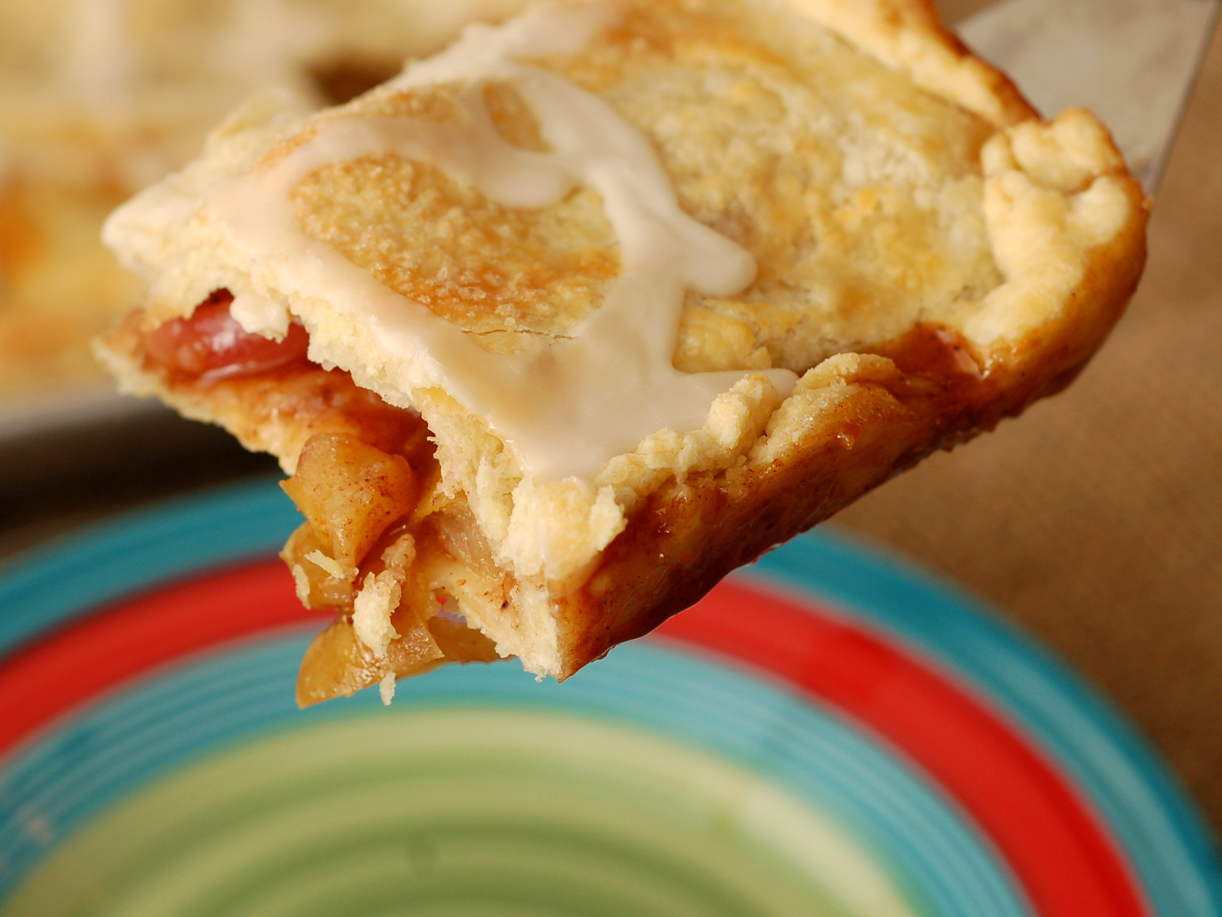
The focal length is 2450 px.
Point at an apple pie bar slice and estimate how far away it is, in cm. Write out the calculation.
Position in the image: (624, 286)
Edges: (124, 386), (1099, 127)
Apparent size = sqrt((1099 - 124)**2 + (386 - 127)**2) = 1009 px
Physical size ~ 9.5 cm
Depth = focal length * physical size / apparent size = 2450 * 9.5 / 1009 = 23.1 cm
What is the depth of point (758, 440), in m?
0.217
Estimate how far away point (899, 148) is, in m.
0.245
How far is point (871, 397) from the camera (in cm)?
22.0
